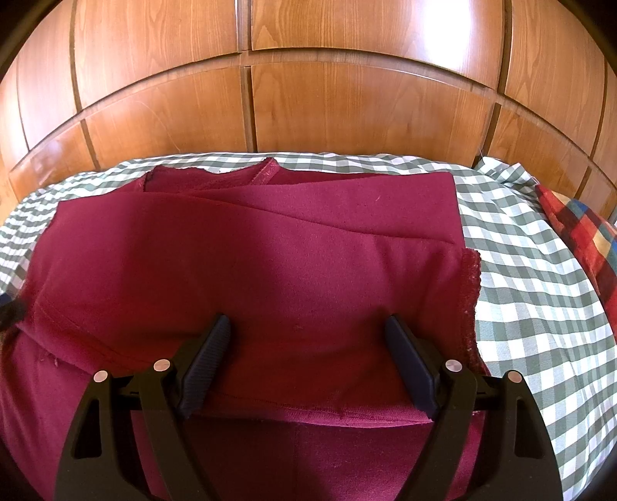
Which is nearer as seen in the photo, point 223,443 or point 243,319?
point 223,443

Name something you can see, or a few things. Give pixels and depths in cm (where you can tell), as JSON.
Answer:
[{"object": "red plaid cloth", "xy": [578, 239]}, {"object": "wooden panels", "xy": [347, 96], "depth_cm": 27.6}]

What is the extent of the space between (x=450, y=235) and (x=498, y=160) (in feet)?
1.072

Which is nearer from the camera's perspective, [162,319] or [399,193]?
[162,319]

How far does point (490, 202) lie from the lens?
0.206 m

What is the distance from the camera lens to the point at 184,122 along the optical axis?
30.8 centimetres

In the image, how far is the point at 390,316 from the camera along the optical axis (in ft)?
0.358

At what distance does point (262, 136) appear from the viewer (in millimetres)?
324

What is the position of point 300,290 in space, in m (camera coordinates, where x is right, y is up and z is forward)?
(-0.005, -0.016, 0.123)

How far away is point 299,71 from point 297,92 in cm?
3.3

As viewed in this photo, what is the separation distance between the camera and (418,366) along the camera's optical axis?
0.076m

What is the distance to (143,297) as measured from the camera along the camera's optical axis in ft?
0.385

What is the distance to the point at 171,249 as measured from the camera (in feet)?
0.430

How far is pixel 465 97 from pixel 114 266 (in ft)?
1.523

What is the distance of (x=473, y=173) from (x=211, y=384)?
35.9 cm

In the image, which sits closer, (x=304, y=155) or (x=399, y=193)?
(x=399, y=193)

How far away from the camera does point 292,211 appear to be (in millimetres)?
151

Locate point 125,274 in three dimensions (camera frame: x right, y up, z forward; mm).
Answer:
(-123, -10, 123)
